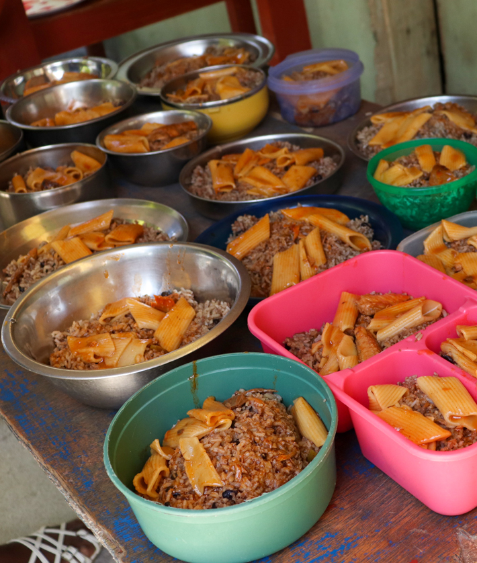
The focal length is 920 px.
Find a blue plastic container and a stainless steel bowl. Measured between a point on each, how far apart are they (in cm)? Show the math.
Blue plastic container: at (317, 91), depth ~ 113.1 cm
Stainless steel bowl: at (255, 145), depth ~ 109.1 cm
Offset across the image ~ 10.5 cm
Depth offset = 113.1 - 109.1 = 4.0 cm
Distance = sqrt(offset across the image**2 + depth offset**2) = sqrt(10.5**2 + 4.0**2) = 11.2 cm
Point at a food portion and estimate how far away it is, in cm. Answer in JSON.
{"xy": [231, 451], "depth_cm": 72.4}
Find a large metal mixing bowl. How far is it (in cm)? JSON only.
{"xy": [62, 103], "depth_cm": 130.3}
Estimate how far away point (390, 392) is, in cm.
72.9
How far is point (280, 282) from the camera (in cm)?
87.9
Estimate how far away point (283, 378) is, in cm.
75.9
